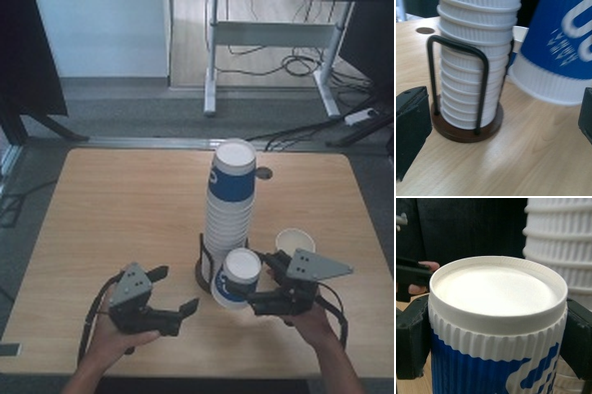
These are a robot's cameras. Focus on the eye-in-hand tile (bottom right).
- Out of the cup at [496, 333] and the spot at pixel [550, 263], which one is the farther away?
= spot at pixel [550, 263]
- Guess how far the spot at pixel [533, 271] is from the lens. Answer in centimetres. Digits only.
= 9.6
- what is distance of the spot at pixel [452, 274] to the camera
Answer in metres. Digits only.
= 0.089
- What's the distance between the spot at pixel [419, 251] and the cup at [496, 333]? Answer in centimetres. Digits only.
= 121.5
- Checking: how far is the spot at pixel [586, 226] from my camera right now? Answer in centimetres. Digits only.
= 10.3
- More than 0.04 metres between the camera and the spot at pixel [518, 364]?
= yep
